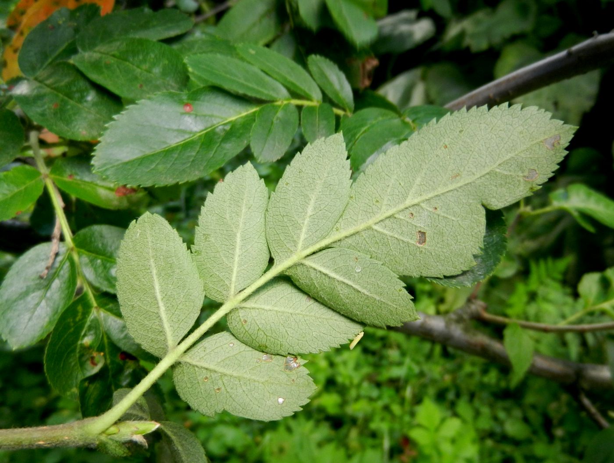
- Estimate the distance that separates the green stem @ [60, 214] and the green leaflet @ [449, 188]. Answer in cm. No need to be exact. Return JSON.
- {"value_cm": 14}
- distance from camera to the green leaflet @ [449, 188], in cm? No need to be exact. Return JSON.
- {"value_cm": 15}
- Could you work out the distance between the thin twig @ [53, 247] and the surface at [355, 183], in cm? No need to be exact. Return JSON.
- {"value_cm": 12}
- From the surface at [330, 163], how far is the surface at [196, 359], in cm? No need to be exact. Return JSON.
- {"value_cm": 7}
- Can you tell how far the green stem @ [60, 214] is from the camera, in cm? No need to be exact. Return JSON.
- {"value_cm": 21}
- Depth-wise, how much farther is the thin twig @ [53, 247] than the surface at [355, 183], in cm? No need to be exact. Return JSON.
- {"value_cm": 4}
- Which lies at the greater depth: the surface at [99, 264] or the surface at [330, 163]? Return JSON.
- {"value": "surface at [99, 264]"}
